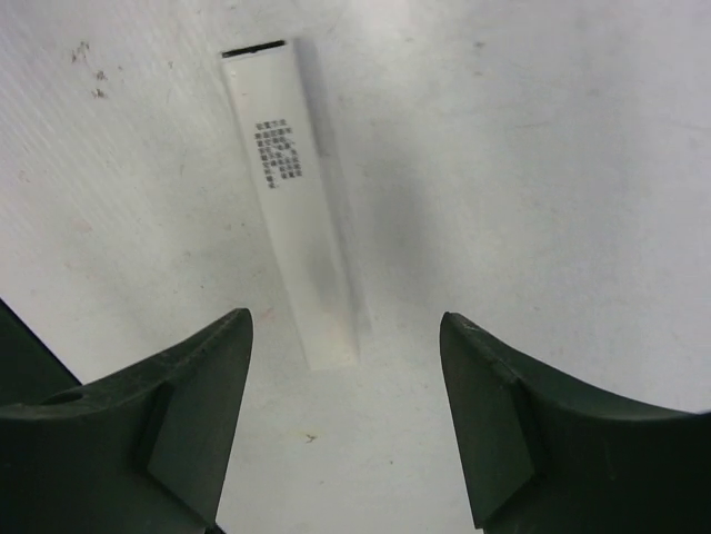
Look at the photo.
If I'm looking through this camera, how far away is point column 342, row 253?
22.8 centimetres
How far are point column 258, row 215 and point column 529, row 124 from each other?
13.5 centimetres
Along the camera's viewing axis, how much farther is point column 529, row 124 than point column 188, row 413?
10.8 centimetres
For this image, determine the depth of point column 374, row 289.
23.8 centimetres
